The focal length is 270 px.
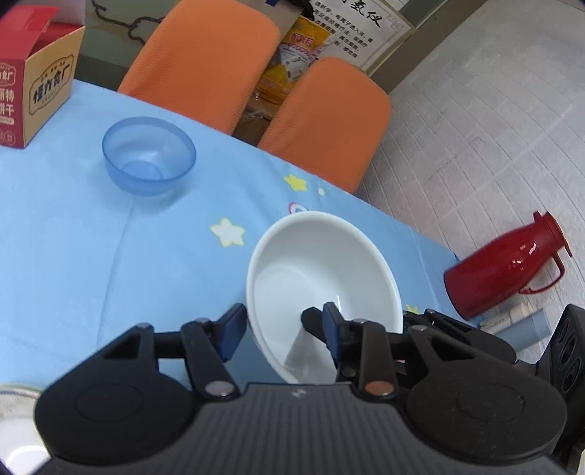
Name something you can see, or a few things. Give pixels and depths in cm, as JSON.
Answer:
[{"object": "red thermos", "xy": [508, 263], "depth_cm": 43.7}, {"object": "white bowl", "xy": [321, 278], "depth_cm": 19.6}, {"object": "translucent blue bowl", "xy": [148, 155], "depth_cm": 26.6}]

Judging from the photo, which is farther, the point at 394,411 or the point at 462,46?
the point at 462,46

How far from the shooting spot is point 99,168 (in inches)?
8.59

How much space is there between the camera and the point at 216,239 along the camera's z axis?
268 mm

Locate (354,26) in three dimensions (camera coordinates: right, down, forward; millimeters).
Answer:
(228, -944, 889)

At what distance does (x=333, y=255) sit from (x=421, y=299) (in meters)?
0.327

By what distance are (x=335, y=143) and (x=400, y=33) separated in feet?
2.299

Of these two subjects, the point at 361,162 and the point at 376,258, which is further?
the point at 361,162

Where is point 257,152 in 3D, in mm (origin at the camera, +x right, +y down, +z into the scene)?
(-68, -137, 392)

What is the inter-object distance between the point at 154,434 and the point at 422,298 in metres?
0.479

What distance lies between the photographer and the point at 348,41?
0.954m

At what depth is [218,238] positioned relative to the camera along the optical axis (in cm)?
27.0

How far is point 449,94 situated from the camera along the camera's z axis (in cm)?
81.7

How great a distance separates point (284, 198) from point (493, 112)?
786mm

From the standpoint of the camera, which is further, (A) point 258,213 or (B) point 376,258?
(A) point 258,213

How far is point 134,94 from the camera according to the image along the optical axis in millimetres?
580

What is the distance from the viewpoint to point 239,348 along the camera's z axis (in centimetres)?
21.9

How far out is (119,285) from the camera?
0.599 ft
